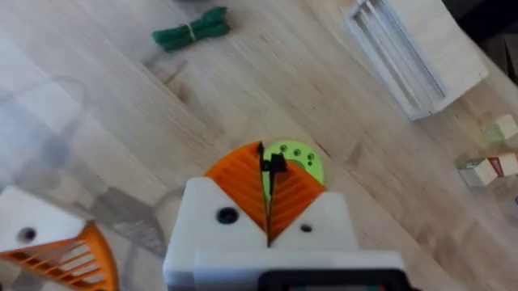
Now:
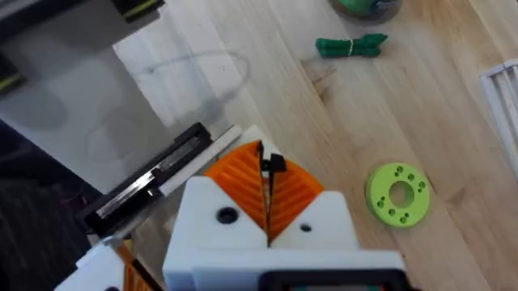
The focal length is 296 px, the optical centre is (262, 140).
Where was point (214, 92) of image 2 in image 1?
[52, 129]
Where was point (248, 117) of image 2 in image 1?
[102, 145]
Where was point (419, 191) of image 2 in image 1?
[310, 163]
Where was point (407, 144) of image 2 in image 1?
[288, 117]
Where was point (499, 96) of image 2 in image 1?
[369, 37]
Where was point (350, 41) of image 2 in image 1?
[187, 25]
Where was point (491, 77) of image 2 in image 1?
[354, 18]
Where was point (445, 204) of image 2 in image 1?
[343, 166]
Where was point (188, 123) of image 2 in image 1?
[32, 172]
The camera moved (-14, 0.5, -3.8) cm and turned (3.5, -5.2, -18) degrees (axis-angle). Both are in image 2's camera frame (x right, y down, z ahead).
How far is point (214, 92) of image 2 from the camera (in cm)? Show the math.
In image 1: (52, 129)
Lens distortion: small
With the camera's turn undone = (52, 129) rotated by (-3.5, 5.2, 18) degrees = (101, 91)
Disparity in x = 101 − 214 = -113 px
Pixels from centre = 101 − 262 = -161 px
Depth = (focal length × move right − pixels from centre × move ahead) / disparity = (296 × (-14) − (-161) × (-3.8)) / (-113) = (-4144 − 611.8) / (-113) = -4755.8 / (-113) = 42.1 cm
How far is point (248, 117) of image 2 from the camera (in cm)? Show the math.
In image 1: (102, 145)
Lens distortion: small
With the camera's turn undone = (102, 145) rotated by (-3.5, 5.2, 18) degrees = (138, 119)
Disparity in x = 138 − 248 = -110 px
Pixels from centre = 138 − 262 = -124 px
Depth = (focal length × move right − pixels from centre × move ahead) / disparity = (296 × (-14) − (-124) × (-3.8)) / (-110) = (-4144 − 471.2) / (-110) = -4615.2 / (-110) = 42.0 cm
